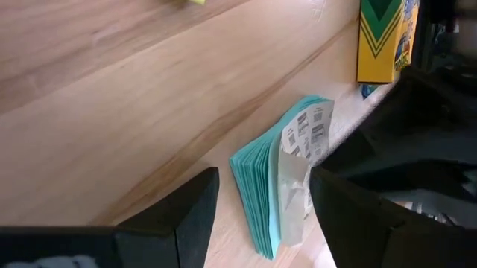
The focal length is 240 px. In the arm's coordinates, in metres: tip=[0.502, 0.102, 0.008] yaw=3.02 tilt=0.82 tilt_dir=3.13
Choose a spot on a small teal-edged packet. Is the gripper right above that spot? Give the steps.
Small teal-edged packet: at (272, 197)
Where the gripper would land: (253, 172)
Error right in the image ≈ 0.011 m
Error up in the image ≈ -0.017 m
Image right, in the arm's axes = (cos(yaw), sin(yaw)) = (cos(3.02), sin(3.02)) = (-0.993, 0.121)
Image up, in the arm's axes = (-sin(yaw), cos(yaw)) = (-0.121, -0.993)
Move = error right × image right + error up × image up = 0.011 × (-0.993, 0.121) + (-0.017) × (-0.121, -0.993) = (-0.009, 0.018) m
Target = tip + move = (0.502, 0.102) + (-0.009, 0.018) = (0.493, 0.120) m
Distance to move = √((-0.009)² + 0.018²) = 0.02012 m
Lined up (within 0.02 m)? 0.02012 ≥ 0.02, so no
